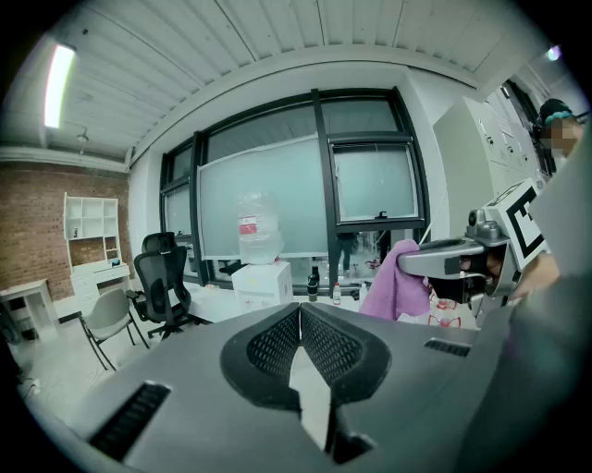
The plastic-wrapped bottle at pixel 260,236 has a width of 0.232m.
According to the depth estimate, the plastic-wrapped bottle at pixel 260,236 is 0.764m from the camera.
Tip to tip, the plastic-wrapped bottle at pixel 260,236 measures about 0.406m.
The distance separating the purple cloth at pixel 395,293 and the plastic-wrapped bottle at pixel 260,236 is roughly 0.695m.
